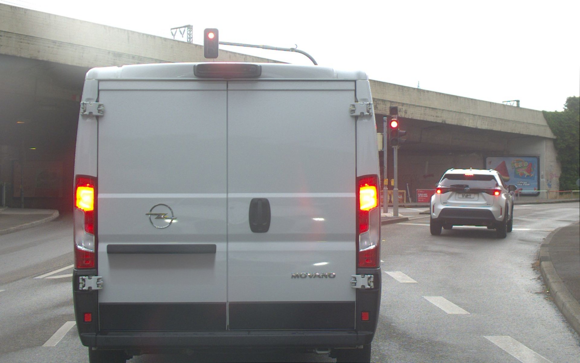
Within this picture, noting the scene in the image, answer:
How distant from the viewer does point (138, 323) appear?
6.62 m

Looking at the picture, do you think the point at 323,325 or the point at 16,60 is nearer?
the point at 323,325

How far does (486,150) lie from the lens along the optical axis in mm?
71994

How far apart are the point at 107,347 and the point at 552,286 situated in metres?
8.65

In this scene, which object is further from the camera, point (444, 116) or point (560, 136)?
point (560, 136)

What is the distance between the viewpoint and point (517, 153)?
235ft

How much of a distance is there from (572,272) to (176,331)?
9.10m

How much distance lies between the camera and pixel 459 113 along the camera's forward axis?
199ft

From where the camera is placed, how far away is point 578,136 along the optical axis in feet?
238

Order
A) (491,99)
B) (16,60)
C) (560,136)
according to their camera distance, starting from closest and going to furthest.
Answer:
(16,60)
(491,99)
(560,136)

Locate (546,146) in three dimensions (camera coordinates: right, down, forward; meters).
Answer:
(17.94, -2.14, 71.77)

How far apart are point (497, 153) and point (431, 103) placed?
15.2m

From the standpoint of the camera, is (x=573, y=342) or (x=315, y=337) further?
(x=573, y=342)

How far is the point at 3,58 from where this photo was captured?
37808 millimetres

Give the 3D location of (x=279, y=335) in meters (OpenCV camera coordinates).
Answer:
(-0.06, 1.02, 6.73)

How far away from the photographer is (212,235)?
6.70m

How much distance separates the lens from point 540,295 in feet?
42.7

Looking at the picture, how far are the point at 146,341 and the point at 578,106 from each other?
7149 cm

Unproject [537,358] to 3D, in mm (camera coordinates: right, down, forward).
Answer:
(2066, 1482, 8555)

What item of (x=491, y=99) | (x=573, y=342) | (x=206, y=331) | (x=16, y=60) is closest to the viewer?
(x=206, y=331)

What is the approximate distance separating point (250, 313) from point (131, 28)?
3519 centimetres

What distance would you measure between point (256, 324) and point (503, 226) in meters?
17.8

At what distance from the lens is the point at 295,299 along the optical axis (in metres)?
6.70
